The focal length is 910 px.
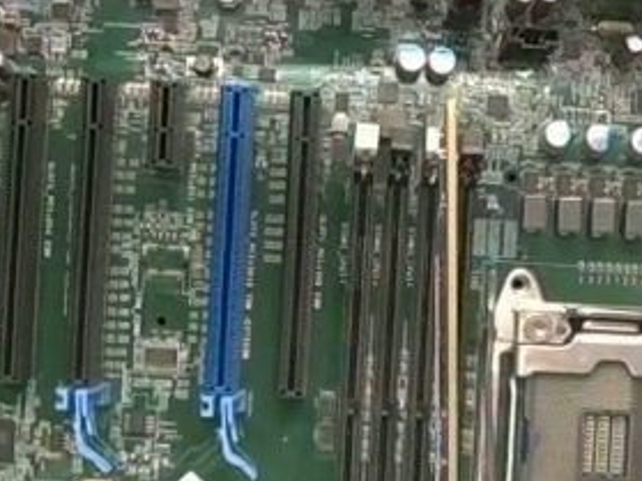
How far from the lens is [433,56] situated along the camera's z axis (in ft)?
0.885

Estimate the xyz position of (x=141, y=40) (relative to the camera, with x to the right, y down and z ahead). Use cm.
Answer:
(-5.3, -6.0, 28.1)

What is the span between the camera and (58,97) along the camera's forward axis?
0.920ft

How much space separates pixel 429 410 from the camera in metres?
0.270

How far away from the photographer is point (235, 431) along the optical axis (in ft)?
0.872

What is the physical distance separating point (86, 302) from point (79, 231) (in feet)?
0.069

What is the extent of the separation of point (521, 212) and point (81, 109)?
0.135 metres

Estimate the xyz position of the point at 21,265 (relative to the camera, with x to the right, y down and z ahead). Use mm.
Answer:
(-87, 8, 273)

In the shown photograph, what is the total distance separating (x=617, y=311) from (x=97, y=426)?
0.527 ft

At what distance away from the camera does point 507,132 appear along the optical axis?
0.904 feet

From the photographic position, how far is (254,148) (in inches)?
10.93

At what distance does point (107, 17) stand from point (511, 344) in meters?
0.157

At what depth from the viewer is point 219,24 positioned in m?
0.280

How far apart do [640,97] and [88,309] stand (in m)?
0.177

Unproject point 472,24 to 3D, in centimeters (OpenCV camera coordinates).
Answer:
(4.7, -6.6, 27.7)

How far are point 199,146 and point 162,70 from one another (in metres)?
0.026

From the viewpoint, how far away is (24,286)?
0.273m

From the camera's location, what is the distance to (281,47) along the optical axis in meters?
0.279
